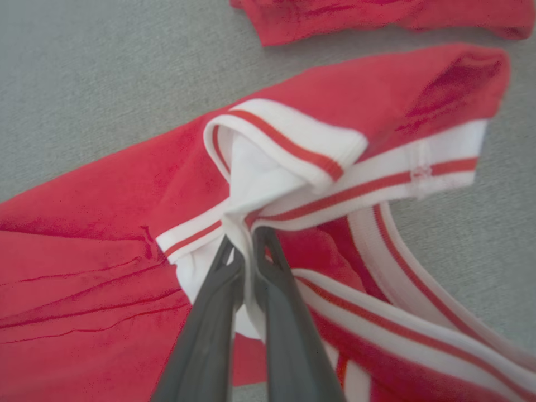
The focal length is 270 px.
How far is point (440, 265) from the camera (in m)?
0.15
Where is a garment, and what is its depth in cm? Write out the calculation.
Position in the image: (287, 20)
Edges: (251, 22), (535, 22)
Size in the image = 535 − 251 = 284 px
Real size ≈ 15.1 cm
Distance from the camera = focal length × real size / size in the image = 270 × 15.1 / 284 = 14.4 cm
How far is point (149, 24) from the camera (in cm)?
20.1
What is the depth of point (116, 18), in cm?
20.9
